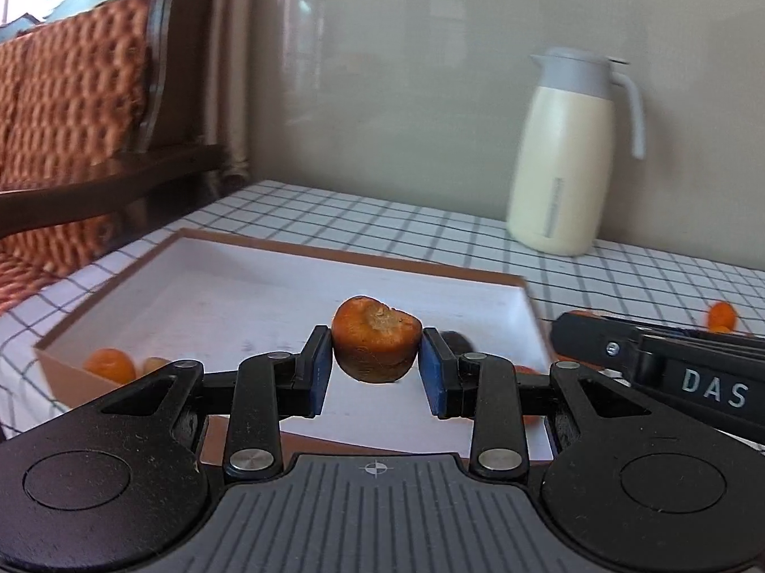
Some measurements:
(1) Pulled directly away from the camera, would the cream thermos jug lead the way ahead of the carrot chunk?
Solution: yes
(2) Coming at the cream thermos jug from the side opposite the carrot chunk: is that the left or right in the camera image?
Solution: right
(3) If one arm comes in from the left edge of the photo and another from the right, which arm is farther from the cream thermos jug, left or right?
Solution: left
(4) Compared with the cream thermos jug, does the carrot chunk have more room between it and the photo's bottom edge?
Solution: no
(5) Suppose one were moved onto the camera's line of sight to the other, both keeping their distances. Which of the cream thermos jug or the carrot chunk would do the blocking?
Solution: the carrot chunk
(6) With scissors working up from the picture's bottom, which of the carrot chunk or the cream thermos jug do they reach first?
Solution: the carrot chunk
